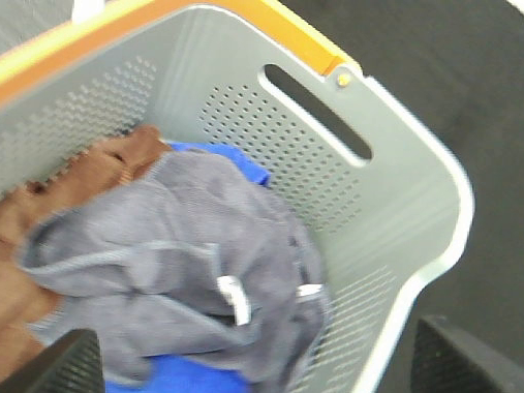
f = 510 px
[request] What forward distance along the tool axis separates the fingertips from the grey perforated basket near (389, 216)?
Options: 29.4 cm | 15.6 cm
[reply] 29.4 cm
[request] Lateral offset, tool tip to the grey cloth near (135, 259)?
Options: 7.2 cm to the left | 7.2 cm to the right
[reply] 7.2 cm to the left
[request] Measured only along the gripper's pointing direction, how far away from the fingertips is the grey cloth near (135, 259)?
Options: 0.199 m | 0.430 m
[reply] 0.199 m
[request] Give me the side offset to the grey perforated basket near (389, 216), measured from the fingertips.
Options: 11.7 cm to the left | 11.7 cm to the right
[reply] 11.7 cm to the right
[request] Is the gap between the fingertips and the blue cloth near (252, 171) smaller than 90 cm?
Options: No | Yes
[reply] Yes
